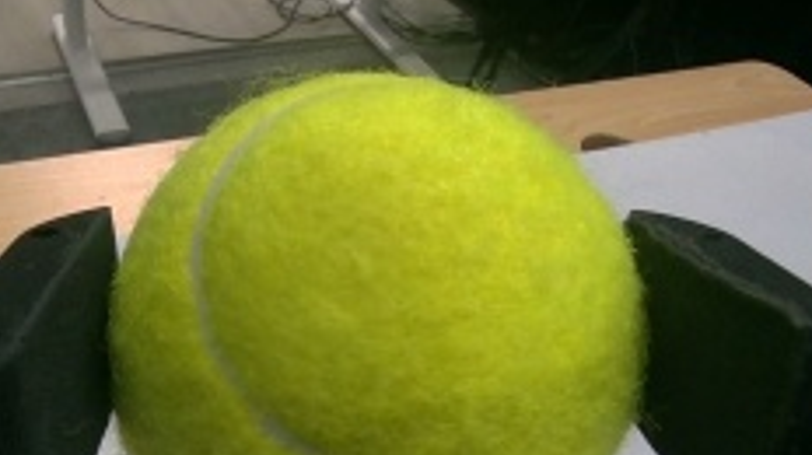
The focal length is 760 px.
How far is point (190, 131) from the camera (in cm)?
165.6
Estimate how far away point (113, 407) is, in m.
0.106
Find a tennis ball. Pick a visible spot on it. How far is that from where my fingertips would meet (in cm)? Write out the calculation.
Where the fingertips would meet: at (351, 295), depth ≈ 10.8 cm
Tennis ball: at (376, 341), depth ≈ 8.4 cm
Ahead = object depth - fingertip depth = 8.4 - 10.8 = -2.4 cm
Right of the fingertips ≈ 0.2 cm
Down from the fingertips ≈ 0.6 cm
Total distance = √(ahead² + right² + down²) = √((-2.4)² + 0.2² + 0.6²) = 2.5 cm
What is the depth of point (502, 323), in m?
0.086
